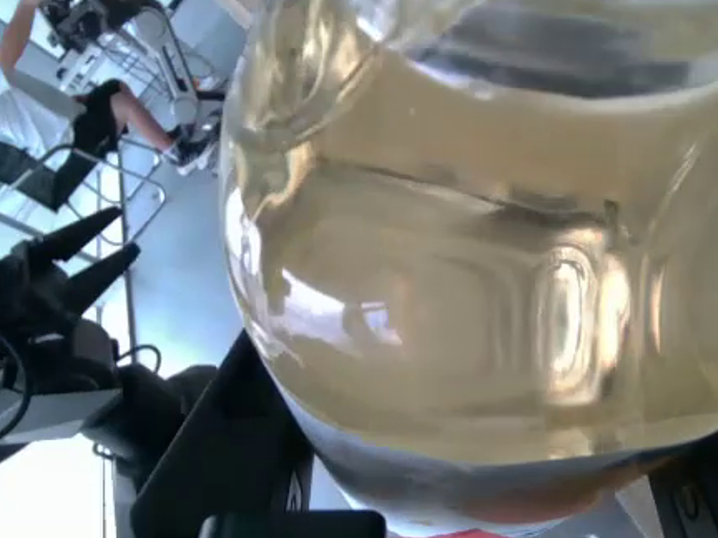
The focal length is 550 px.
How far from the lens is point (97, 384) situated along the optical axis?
50.7 centimetres

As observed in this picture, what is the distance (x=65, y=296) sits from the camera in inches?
19.57

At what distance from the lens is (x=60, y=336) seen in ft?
1.623

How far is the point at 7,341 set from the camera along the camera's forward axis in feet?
1.533

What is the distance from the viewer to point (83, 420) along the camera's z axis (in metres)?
0.503

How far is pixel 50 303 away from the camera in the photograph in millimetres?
485

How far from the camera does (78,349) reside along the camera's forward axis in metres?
0.502
